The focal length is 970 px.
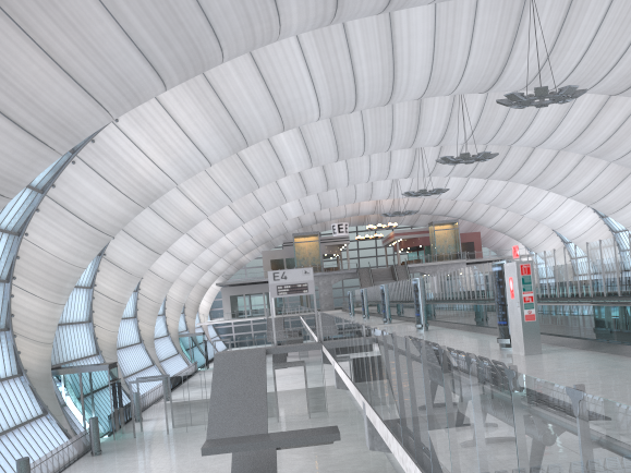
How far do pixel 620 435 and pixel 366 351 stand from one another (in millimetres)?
9675

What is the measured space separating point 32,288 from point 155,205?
57.8ft

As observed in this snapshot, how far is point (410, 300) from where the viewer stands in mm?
57718

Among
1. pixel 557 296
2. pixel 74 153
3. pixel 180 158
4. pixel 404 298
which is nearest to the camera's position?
pixel 557 296

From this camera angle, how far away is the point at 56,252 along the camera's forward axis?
155ft

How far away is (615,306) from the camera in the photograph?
54.1ft

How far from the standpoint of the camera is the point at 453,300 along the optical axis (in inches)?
1592

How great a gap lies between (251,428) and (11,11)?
12.7 m

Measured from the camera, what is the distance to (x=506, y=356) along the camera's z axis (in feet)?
60.2

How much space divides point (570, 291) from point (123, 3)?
569 inches

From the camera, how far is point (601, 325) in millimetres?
17353

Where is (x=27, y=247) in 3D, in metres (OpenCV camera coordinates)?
(-13.12, 0.56, 45.81)

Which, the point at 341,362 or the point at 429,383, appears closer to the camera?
the point at 429,383

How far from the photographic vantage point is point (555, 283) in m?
25.7

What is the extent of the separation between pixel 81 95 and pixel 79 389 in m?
26.6

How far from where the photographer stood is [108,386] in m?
52.7

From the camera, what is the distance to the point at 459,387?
5445 mm

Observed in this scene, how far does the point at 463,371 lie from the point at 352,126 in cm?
5960

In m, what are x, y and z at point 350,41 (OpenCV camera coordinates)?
(1.62, -8.84, 44.41)

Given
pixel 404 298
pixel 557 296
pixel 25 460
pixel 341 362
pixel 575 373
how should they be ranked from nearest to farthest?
1. pixel 575 373
2. pixel 341 362
3. pixel 557 296
4. pixel 25 460
5. pixel 404 298

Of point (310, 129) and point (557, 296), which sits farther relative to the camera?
point (310, 129)

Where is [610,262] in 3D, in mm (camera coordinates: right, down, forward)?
(6564, 562, 21007)

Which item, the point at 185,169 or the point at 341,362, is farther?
the point at 185,169
